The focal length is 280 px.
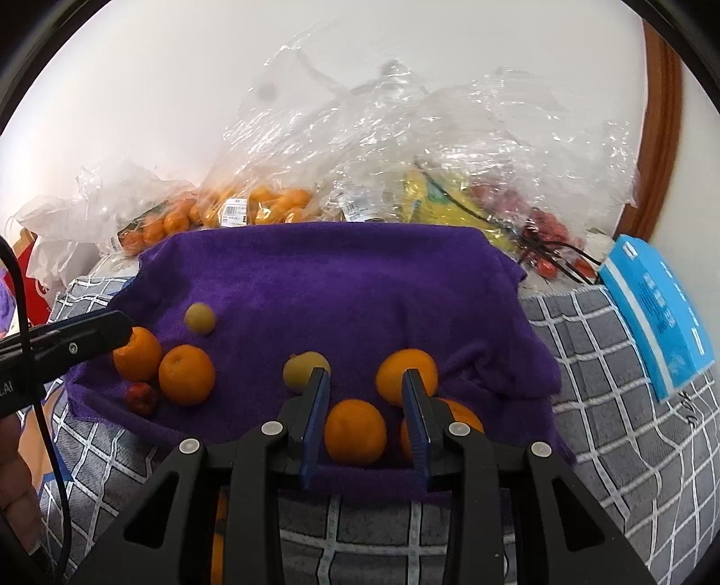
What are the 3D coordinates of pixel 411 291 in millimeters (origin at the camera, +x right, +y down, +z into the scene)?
(37, -12, 221)

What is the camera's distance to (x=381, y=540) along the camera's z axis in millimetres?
103

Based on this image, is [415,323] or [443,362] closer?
[443,362]

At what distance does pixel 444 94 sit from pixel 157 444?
34.0 cm

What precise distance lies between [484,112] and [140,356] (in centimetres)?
32.3

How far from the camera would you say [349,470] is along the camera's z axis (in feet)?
0.341

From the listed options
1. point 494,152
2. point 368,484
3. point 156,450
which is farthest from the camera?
point 494,152

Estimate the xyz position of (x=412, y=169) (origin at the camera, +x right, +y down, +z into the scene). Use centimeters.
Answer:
(5.0, -14.4, 26.4)

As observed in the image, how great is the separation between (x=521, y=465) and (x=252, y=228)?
0.899 ft

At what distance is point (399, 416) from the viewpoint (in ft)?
0.488

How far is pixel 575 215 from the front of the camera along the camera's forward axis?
26.2 cm

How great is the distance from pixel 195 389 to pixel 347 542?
0.409 feet

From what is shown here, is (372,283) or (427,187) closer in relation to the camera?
(372,283)

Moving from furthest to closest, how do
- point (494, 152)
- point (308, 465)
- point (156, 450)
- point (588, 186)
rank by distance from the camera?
point (588, 186) > point (494, 152) > point (156, 450) > point (308, 465)

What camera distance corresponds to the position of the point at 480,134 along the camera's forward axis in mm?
204

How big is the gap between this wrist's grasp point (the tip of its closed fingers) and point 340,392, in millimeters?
41

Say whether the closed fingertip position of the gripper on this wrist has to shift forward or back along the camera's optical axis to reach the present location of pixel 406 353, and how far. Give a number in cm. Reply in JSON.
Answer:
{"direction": "forward", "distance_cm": 2.0}

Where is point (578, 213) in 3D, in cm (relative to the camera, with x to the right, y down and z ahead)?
(27.7, -12.0, 26.5)

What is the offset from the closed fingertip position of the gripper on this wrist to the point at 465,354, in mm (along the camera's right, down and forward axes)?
(65, -5, 44)

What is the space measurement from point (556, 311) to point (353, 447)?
7.98 inches

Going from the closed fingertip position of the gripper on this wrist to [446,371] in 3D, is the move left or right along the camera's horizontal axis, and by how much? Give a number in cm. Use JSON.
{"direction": "right", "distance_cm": 5.0}

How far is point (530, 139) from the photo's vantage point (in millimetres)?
178

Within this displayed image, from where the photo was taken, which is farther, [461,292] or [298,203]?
[298,203]

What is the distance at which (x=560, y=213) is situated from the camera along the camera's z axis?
250 mm

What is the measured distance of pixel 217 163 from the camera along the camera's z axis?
0.964 ft

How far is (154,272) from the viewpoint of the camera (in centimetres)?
21.3

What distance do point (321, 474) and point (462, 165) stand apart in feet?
0.908
